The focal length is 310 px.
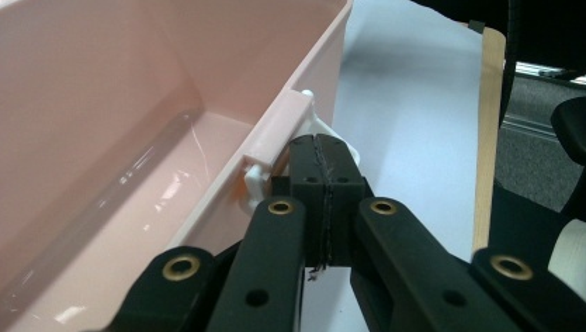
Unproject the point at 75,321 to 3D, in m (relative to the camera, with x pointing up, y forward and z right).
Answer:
(-0.090, 0.177, -0.127)

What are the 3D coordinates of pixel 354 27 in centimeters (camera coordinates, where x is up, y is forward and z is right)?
(17.5, 38.4, 7.8)

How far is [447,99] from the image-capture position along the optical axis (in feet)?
0.971

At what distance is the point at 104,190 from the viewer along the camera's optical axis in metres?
0.232

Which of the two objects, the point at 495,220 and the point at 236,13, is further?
the point at 495,220

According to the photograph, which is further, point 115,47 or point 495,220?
point 495,220

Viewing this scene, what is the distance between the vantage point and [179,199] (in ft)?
0.751

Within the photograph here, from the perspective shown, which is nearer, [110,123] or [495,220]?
[110,123]

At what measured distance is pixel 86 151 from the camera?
214mm

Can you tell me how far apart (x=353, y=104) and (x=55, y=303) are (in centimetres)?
26.9

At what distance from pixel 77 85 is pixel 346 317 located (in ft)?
0.723

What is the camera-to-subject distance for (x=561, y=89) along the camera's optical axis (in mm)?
1246

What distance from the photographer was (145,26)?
22.5 centimetres

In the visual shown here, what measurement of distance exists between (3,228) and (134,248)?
0.071 m

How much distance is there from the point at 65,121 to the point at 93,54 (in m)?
0.047

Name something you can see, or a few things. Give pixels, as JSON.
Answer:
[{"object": "white clasp", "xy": [256, 182]}]

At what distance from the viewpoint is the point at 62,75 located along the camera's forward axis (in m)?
0.185

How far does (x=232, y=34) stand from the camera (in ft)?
0.705
